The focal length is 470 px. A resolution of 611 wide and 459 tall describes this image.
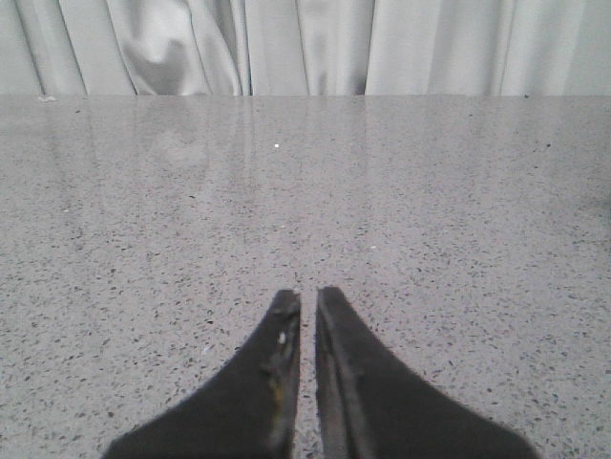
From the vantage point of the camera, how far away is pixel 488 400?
0.186 m

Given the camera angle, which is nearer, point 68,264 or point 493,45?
point 68,264

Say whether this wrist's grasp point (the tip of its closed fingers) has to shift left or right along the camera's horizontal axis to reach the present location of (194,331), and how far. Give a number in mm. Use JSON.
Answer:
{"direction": "left", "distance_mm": 52}

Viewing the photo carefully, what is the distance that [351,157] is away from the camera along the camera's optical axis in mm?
427

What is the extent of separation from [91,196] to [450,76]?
47.1cm

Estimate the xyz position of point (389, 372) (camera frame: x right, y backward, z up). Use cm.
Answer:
(1.3, -7.5, -2.6)

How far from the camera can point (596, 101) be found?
0.587 meters

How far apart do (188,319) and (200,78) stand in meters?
0.479

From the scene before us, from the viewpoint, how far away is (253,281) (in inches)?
10.13

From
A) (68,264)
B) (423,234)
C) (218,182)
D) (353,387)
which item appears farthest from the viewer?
(218,182)

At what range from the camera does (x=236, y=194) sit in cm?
35.9

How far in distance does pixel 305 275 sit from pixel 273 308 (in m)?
0.162

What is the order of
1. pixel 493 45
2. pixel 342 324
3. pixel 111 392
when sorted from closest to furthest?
1. pixel 342 324
2. pixel 111 392
3. pixel 493 45

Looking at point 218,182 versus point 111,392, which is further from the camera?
point 218,182

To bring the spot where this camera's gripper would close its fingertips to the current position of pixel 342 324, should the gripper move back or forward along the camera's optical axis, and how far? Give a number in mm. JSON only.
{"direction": "back", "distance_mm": 24}

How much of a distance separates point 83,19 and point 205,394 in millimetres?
655

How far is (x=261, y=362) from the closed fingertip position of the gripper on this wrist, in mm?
40

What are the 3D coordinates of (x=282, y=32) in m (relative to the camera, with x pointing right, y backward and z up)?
(-0.031, -0.608, 0.227)

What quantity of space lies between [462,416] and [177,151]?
1.382 ft

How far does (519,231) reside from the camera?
0.303m

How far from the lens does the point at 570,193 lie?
354mm

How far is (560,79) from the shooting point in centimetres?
61.0

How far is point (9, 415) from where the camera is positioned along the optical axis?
0.183 m

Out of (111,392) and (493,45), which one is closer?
(111,392)

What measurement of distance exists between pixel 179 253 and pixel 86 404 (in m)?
0.110

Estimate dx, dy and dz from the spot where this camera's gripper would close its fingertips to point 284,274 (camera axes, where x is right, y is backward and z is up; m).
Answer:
(-0.012, -0.147, -0.003)

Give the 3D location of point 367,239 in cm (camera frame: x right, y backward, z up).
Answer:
(3.8, -29.6, -1.8)
